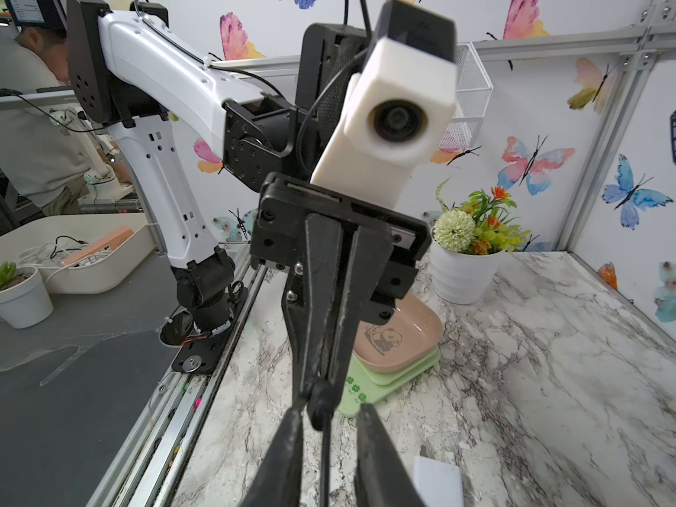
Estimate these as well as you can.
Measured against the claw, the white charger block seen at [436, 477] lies right.
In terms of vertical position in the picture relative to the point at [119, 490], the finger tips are further up.
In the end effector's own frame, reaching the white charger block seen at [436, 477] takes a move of 0.120 m to the right, 0.241 m down and 0.116 m forward.
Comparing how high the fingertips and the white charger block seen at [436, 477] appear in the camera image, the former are higher.
